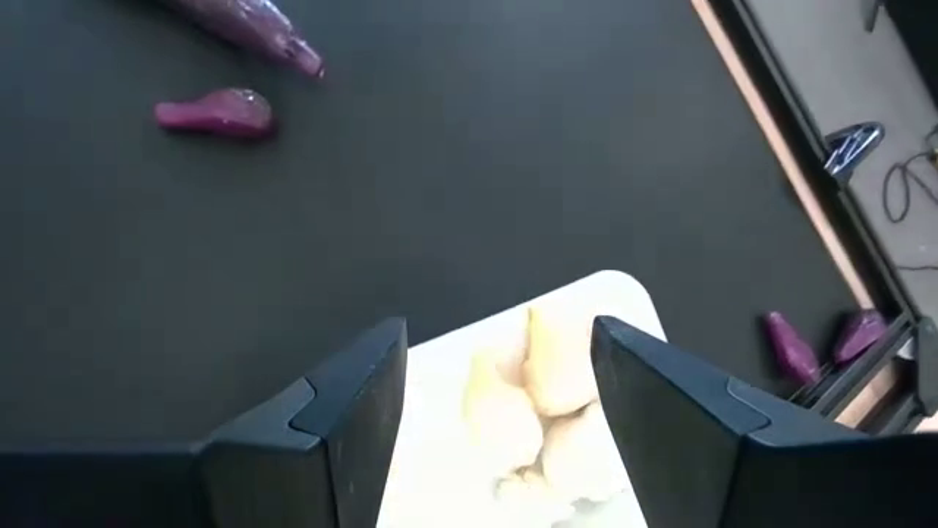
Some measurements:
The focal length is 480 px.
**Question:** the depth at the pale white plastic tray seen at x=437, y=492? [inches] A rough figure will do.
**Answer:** About 10 in

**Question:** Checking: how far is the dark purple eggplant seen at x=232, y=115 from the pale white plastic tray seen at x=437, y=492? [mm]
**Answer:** About 234 mm

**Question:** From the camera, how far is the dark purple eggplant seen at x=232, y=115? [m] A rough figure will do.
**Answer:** About 0.25 m

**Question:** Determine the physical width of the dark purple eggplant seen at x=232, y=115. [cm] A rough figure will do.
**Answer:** About 2 cm

